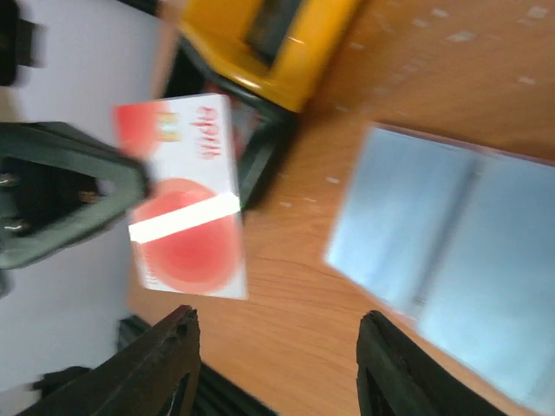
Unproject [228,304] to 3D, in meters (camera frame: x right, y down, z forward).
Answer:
(-0.051, 0.102, 0.353)

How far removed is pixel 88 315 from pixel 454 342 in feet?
2.421

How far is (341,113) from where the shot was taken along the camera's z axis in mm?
256

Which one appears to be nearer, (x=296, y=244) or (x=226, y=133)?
(x=226, y=133)

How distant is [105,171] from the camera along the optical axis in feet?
0.465

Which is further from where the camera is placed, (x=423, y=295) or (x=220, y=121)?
(x=423, y=295)

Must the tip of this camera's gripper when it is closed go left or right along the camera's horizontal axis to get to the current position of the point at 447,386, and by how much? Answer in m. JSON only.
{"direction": "right", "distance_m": 0.026}

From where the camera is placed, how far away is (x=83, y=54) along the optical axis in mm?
714

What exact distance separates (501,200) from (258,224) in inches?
8.39

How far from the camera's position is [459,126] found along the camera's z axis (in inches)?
7.17

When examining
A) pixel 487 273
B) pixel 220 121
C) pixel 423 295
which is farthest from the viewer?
pixel 423 295

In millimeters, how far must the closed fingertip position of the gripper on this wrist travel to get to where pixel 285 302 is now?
190

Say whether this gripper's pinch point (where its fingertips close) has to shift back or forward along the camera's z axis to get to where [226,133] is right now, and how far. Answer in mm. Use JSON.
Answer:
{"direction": "forward", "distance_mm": 32}

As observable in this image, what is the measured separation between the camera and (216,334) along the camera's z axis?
365mm

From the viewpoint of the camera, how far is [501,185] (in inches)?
5.94

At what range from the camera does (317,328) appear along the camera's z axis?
24.7 cm

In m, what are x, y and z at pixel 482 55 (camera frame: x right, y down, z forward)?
(0.108, -0.079, 0.176)

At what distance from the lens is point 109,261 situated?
722 millimetres

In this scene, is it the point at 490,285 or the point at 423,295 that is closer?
the point at 490,285

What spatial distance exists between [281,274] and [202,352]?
17.1 centimetres

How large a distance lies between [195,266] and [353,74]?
0.183 meters

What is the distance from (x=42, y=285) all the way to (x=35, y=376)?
17.1 centimetres

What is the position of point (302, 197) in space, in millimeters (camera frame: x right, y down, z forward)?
(21, -8, 280)

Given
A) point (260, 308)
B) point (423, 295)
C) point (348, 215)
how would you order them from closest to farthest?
point (423, 295)
point (348, 215)
point (260, 308)

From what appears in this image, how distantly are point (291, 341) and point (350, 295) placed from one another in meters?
0.073

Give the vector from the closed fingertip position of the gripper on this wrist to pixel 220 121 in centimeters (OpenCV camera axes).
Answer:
(-2.3, -6.4, 3.1)

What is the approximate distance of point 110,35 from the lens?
2.452ft
